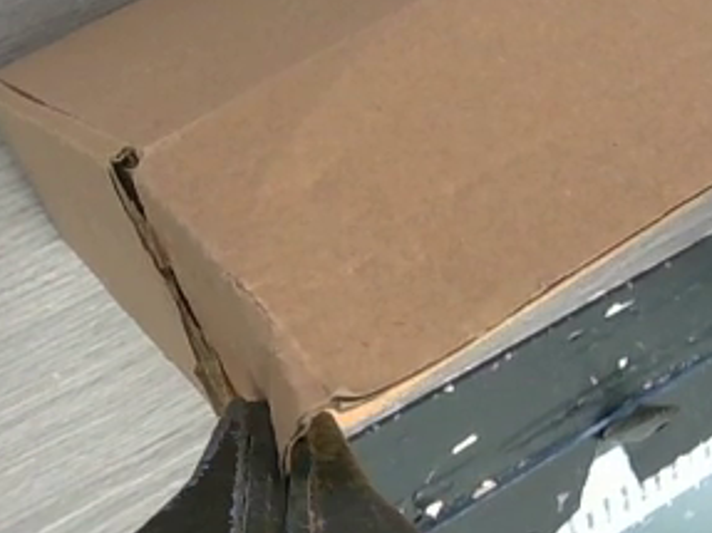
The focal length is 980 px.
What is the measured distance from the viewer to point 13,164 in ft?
1.006

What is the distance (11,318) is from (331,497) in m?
0.245

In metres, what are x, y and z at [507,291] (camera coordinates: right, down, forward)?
(0.019, 0.003, 0.127)

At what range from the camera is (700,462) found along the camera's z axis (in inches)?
19.79

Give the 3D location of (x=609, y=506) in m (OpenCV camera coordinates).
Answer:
(0.124, 0.118, 0.480)

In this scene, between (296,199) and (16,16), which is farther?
(16,16)

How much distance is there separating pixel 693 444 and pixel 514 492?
11.1 centimetres

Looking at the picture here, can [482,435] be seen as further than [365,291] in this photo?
Yes

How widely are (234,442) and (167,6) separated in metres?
0.177

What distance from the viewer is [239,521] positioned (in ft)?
0.306

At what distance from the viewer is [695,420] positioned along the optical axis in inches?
19.30

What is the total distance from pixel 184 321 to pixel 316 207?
0.125ft

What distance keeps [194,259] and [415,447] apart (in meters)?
0.292

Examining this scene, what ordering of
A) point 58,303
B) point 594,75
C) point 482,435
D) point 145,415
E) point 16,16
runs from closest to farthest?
point 594,75
point 16,16
point 58,303
point 145,415
point 482,435

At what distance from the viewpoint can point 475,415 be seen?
0.426 m

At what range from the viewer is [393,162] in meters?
0.140

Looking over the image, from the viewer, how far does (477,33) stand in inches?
6.11

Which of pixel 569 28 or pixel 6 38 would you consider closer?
pixel 569 28

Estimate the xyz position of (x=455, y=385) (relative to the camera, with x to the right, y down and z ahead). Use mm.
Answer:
(42, 51, 415)

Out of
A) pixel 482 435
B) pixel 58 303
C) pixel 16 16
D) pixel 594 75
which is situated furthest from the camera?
pixel 482 435

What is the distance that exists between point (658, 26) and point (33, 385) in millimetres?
248

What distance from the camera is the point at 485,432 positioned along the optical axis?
43.1 cm

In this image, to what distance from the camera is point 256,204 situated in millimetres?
136
